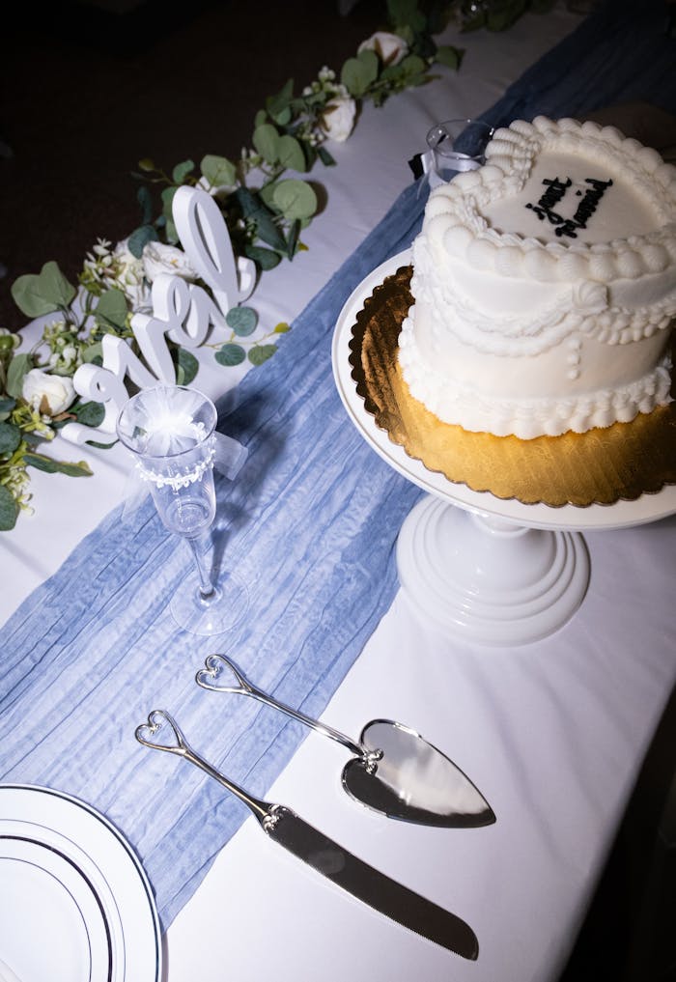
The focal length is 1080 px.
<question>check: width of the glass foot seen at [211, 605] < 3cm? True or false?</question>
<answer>false</answer>
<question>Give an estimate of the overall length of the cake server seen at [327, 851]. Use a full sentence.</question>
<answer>Based on the photo, the length of the cake server seen at [327, 851] is estimated at 27.6cm.</answer>
